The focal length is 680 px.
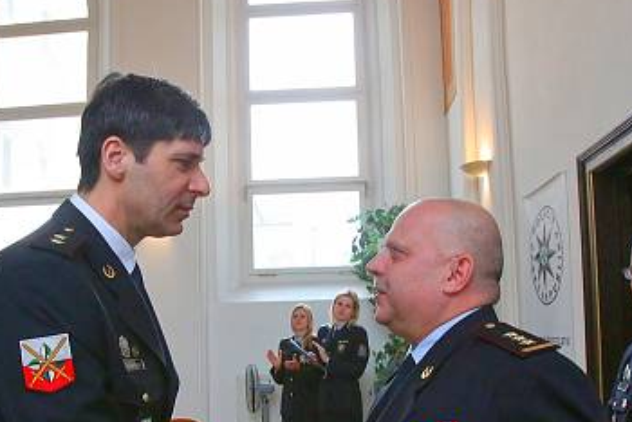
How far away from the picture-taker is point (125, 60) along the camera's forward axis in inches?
257

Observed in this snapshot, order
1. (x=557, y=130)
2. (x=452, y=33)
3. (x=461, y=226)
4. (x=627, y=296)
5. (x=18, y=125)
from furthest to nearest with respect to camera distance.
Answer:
(x=18, y=125)
(x=452, y=33)
(x=557, y=130)
(x=627, y=296)
(x=461, y=226)

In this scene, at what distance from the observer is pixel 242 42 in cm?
686

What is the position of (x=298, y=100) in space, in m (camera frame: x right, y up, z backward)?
(-0.18, 1.03, -6.77)

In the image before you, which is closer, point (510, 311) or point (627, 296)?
point (627, 296)

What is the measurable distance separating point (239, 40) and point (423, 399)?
6300 mm

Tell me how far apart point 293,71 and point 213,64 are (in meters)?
0.80

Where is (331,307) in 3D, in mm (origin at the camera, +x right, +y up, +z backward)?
(129, -873, -5966)

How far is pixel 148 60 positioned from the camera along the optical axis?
652 cm

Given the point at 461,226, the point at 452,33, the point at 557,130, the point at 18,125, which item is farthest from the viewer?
the point at 18,125

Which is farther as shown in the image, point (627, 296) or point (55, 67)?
point (55, 67)

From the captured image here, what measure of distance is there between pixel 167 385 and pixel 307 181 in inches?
213

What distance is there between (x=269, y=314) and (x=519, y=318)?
2378 mm

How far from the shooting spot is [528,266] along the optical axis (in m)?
4.22

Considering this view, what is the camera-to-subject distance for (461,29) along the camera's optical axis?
5.47 metres

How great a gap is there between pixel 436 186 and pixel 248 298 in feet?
6.47

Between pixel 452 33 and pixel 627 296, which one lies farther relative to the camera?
pixel 452 33

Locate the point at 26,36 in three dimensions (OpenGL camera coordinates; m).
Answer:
(-3.02, 1.77, -7.21)

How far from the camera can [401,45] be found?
21.5 ft

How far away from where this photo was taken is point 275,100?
676cm

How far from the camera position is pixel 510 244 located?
4.42 m

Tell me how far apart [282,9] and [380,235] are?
2692 mm

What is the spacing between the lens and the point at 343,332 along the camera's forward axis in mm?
5224
